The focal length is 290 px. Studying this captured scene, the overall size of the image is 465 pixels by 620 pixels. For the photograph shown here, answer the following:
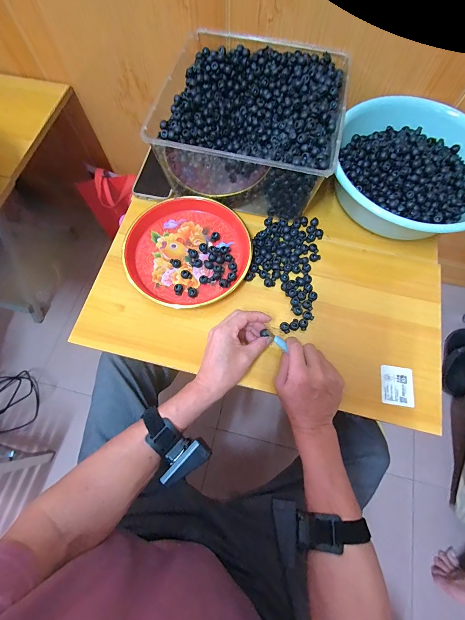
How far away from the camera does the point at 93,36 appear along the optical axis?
0.55 metres

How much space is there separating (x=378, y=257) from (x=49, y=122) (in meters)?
0.72

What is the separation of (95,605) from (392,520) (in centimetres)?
82.6

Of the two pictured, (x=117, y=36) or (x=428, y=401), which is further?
(x=117, y=36)

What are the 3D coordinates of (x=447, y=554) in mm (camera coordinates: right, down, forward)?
(551, 626, 731)

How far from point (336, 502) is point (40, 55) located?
94.8cm

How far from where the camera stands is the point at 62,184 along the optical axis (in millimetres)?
877

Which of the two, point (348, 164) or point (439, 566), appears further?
point (439, 566)

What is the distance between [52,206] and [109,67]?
46.2 cm

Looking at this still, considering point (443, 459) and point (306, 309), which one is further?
point (443, 459)

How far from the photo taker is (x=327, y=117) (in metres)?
0.45

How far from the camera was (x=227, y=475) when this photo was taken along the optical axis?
81.6 cm

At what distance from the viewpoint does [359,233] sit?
0.53 meters

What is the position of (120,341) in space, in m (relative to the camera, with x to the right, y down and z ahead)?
(-0.184, 0.052, 0.466)

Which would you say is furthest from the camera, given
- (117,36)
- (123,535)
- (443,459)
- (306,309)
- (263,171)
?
(443,459)

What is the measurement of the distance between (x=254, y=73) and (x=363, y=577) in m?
0.73

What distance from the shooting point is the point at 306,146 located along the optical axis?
0.43m

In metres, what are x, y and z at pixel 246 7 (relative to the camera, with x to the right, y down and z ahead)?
(0.022, -0.482, 0.455)

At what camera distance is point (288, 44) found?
18.99 inches

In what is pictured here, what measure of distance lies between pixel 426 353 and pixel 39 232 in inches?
41.96

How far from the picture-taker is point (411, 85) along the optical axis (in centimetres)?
49.4

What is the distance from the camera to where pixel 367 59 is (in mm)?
477

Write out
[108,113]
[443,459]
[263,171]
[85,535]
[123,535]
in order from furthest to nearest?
1. [443,459]
2. [108,113]
3. [263,171]
4. [123,535]
5. [85,535]
